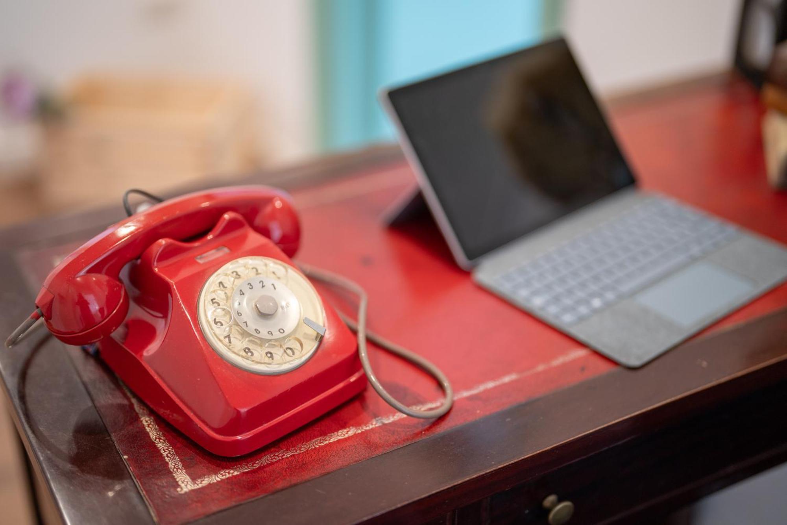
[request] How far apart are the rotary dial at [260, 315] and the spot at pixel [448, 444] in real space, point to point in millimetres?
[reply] Just about 141 mm.
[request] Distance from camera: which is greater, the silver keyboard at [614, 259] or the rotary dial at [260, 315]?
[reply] The silver keyboard is deeper.
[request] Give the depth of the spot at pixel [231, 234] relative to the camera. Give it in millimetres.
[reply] 791 mm, roughly.
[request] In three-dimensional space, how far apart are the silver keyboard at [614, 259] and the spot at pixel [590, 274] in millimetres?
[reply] approx 31 mm
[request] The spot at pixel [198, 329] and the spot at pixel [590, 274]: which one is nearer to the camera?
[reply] the spot at pixel [198, 329]
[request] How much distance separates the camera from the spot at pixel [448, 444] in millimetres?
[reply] It's about 731 mm away.
